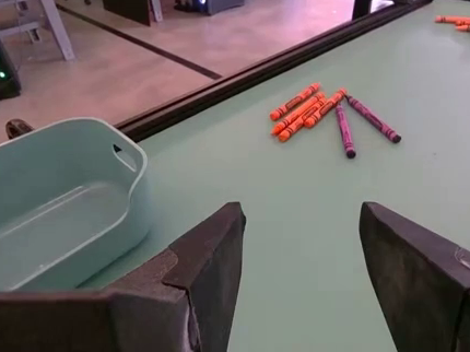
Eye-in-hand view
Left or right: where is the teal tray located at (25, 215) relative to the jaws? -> left
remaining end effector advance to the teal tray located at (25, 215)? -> 14.0 cm
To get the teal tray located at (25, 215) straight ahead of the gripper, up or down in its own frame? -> down
